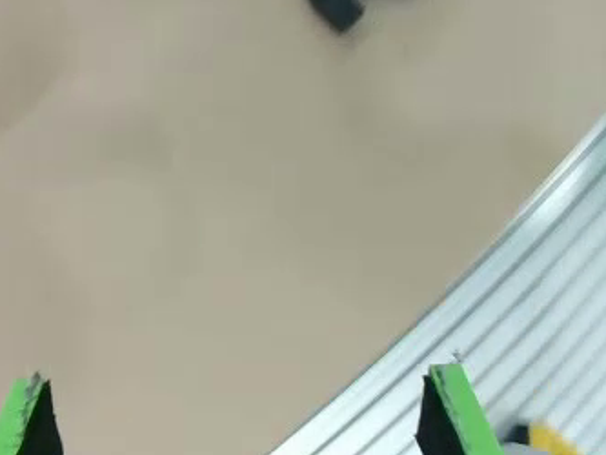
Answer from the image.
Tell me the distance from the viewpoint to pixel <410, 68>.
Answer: About 44.2 centimetres
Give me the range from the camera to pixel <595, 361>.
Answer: About 66.6 centimetres
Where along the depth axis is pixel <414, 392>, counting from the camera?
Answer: About 60.3 centimetres
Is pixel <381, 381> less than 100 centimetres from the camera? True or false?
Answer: True
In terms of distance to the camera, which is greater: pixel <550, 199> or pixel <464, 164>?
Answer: Pixel <550, 199>
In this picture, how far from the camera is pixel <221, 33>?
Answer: About 40.5 centimetres
